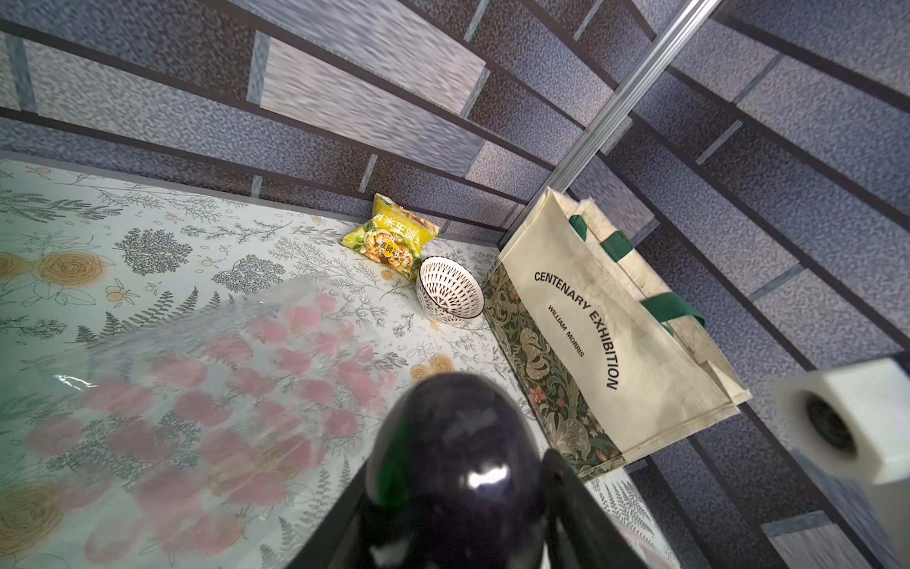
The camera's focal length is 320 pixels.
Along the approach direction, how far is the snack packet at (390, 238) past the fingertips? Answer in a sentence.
Ignoring sideways offset, the snack packet at (390, 238) is ahead of the fingertips along the gripper's pointing direction by 41.0 centimeters.
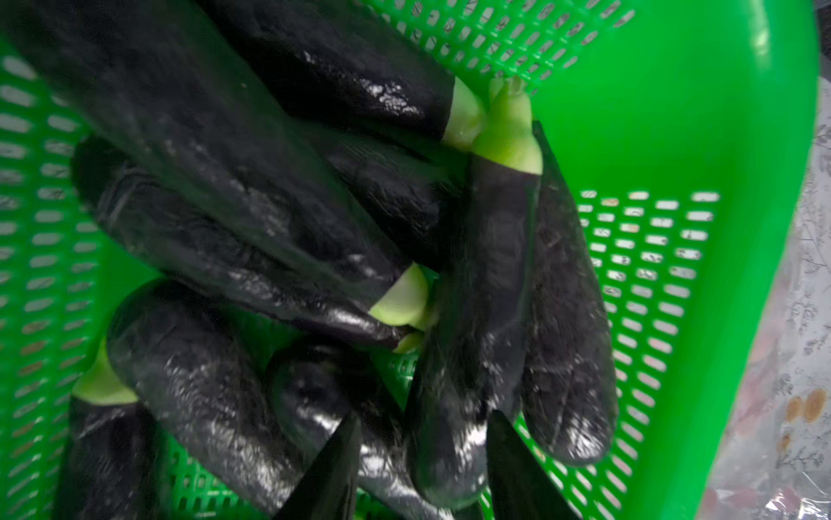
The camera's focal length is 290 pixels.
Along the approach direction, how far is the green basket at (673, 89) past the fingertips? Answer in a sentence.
Ignoring sideways offset, the green basket at (673, 89) is ahead of the fingertips along the gripper's pointing direction by 6.0 centimeters.
